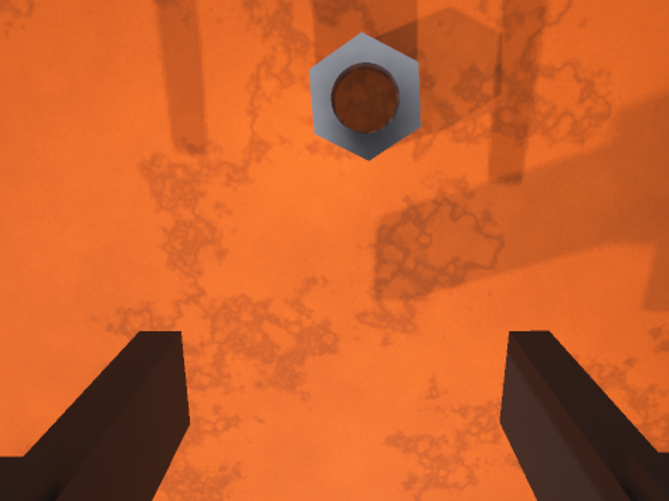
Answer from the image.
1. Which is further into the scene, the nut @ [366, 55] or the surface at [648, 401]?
The surface at [648, 401]
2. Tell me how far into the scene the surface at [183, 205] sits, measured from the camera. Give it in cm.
12.5 centimeters
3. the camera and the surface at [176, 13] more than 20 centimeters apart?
Nope
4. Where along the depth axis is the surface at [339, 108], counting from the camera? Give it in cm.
11.4 centimeters
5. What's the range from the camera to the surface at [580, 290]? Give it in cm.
12.4 centimeters
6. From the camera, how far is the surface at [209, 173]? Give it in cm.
12.2 centimeters
